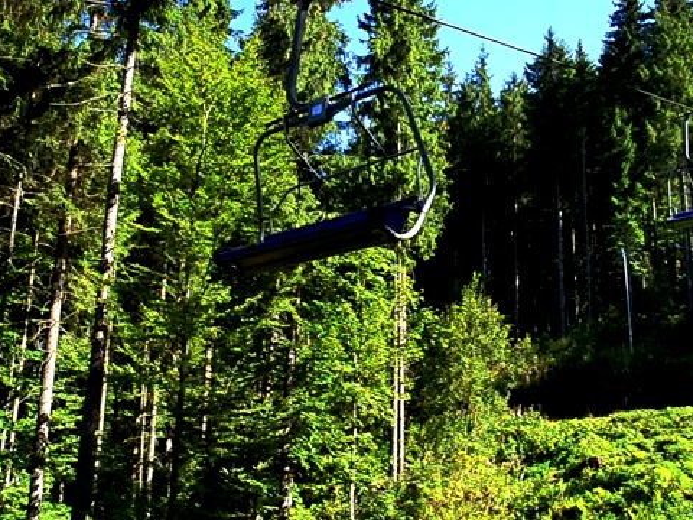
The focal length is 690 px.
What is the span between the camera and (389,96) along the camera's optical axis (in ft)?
60.8

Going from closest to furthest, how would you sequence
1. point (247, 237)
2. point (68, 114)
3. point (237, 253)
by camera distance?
point (237, 253)
point (68, 114)
point (247, 237)

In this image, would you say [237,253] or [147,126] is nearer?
[237,253]

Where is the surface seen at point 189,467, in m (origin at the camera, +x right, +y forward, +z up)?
(-3.27, 14.43, -4.33)

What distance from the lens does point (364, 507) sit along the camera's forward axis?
46.2 feet

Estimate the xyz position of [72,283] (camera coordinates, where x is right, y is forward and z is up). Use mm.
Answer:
(-4798, 12132, -418)

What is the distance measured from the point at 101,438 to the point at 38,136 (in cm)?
528

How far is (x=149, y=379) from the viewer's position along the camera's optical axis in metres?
10.0

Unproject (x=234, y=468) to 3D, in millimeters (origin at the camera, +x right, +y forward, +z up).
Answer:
(-2113, 13027, -3941)

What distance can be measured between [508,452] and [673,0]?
28.0 meters

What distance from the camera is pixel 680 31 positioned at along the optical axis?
30.6m

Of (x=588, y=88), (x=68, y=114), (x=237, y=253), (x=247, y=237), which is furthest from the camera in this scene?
(x=588, y=88)

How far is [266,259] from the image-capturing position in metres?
4.99

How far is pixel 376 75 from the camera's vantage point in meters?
18.7

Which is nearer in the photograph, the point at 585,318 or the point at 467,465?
the point at 467,465

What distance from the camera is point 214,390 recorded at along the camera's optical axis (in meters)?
11.0

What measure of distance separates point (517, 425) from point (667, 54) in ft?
65.0

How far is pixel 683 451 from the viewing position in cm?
1501

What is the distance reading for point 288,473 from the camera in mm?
13148

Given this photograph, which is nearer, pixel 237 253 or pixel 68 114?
pixel 237 253

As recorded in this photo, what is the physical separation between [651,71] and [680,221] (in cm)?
2469

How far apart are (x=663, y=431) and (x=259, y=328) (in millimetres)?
10994

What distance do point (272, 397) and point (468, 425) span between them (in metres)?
7.66
